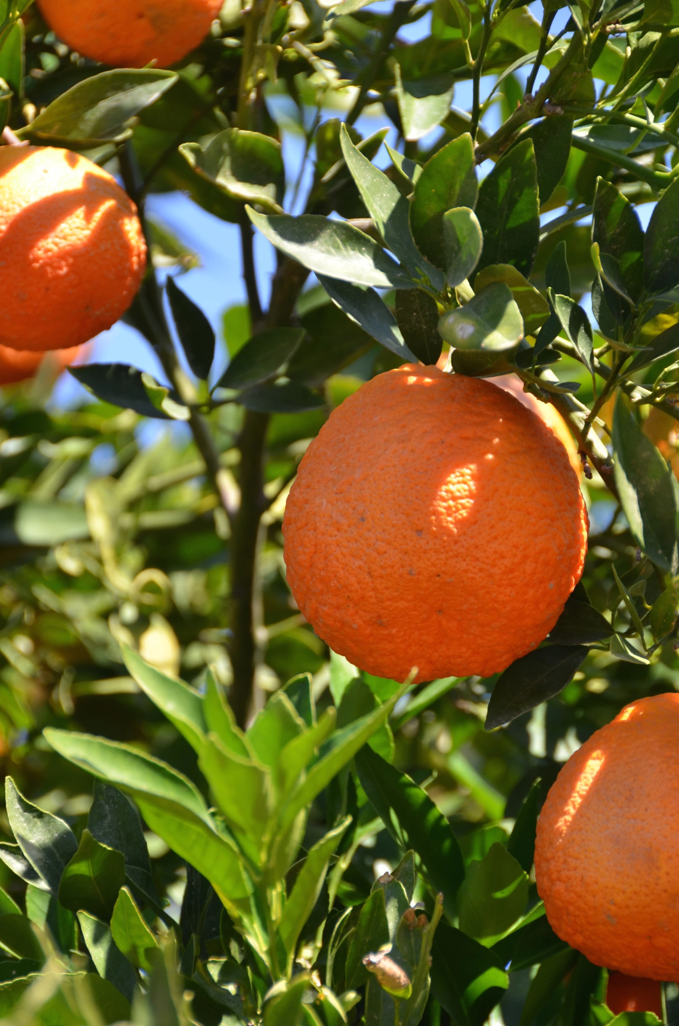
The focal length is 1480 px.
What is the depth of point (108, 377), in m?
0.462
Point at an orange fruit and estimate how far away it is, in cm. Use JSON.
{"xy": [434, 526], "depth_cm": 35.1}
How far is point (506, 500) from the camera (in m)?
0.356
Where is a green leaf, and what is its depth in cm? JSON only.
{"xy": [414, 822], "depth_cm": 40.0}
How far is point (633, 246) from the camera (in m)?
0.375
